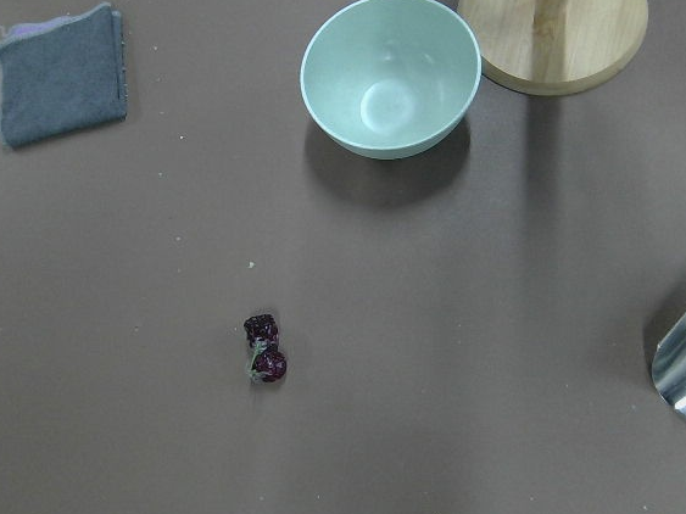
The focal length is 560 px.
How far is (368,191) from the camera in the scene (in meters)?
0.454

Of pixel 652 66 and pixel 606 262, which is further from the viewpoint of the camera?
pixel 652 66

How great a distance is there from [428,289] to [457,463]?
12.4 cm

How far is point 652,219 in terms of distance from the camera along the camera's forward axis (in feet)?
1.354

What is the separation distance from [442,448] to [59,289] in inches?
13.32

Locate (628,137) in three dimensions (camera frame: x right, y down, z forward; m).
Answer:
(0.217, -0.092, 0.432)

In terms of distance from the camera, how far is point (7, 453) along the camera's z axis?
1.451 ft

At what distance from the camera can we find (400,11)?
44.2cm

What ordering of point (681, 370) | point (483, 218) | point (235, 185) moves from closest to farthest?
point (681, 370)
point (483, 218)
point (235, 185)

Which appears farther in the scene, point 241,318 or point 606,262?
point 241,318

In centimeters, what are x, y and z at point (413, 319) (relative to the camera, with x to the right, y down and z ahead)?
(5.3, 4.7, 42.0)

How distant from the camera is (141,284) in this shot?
18.28 inches

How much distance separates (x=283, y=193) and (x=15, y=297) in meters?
0.249

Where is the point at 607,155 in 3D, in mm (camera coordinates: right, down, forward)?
(201, -77, 431)

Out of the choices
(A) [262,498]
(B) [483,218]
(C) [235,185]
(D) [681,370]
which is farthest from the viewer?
(C) [235,185]

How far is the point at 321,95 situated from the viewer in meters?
0.439

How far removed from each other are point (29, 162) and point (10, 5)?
0.190 meters

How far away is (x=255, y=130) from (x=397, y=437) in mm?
278

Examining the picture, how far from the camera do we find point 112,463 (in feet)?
1.399

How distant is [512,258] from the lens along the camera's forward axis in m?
0.421

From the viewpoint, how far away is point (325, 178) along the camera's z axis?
1.520 feet

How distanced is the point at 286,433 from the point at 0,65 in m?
0.449

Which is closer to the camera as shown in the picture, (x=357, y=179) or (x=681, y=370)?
(x=681, y=370)
